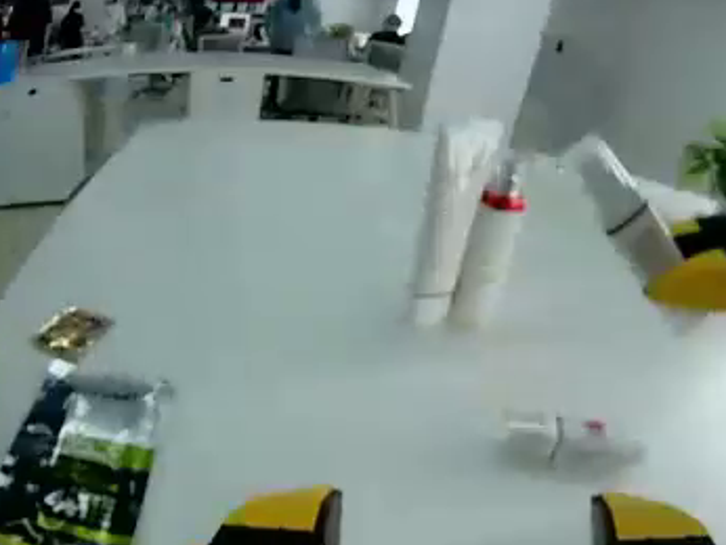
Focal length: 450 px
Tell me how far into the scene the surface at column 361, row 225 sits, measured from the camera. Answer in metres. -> 0.582
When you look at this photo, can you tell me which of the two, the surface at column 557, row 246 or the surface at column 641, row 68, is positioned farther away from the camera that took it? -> surface at column 641, row 68
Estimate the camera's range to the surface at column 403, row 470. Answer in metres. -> 0.270
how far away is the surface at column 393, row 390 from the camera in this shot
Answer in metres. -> 0.334
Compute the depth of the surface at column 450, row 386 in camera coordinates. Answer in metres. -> 0.346
